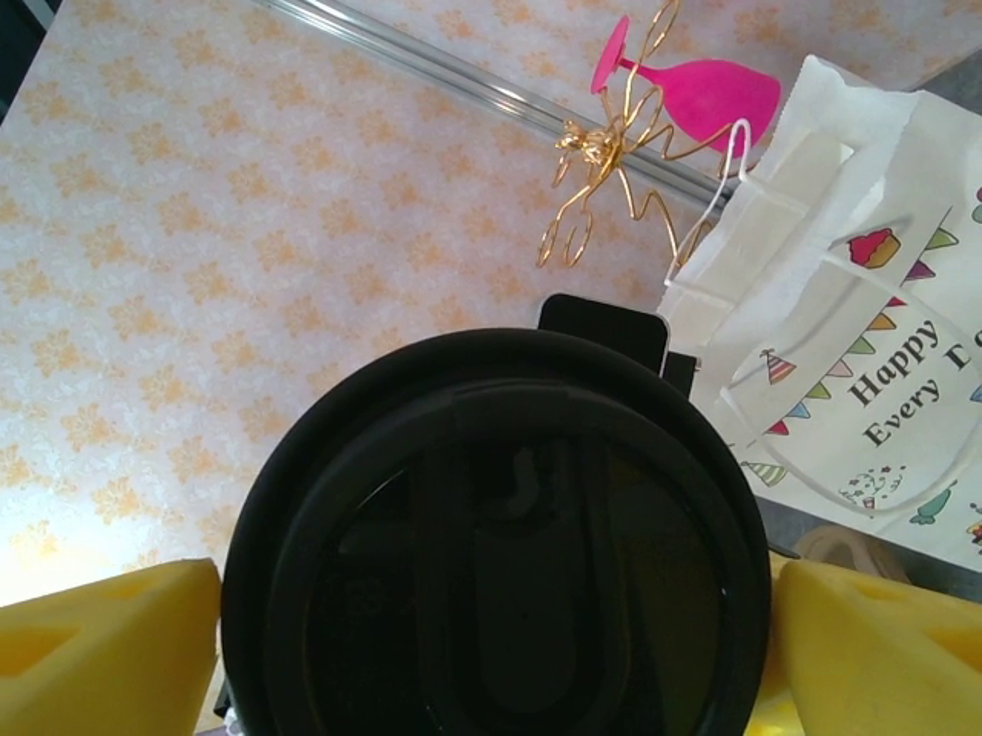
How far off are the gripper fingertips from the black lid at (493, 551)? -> The gap from the gripper tips to the black lid at (493, 551) is around 0.011 metres.
